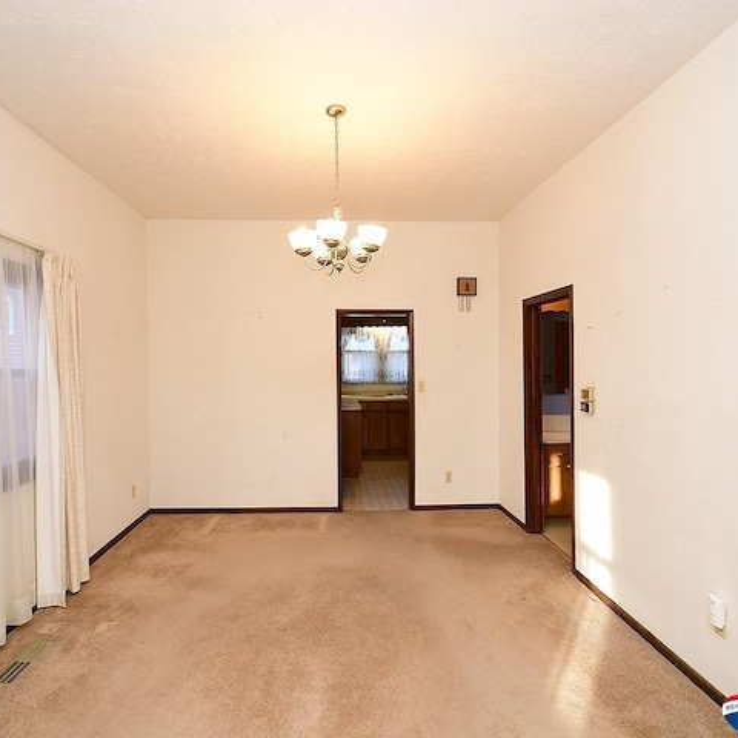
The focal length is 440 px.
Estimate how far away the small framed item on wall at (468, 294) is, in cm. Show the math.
Edges: (466, 276), (466, 312)
True span ~ 36.6 cm
Apparent span = 312 - 276 = 36 px
Distance = focal length * true span / apparent span = 440 * 36.6 / 36 = 447.3 cm
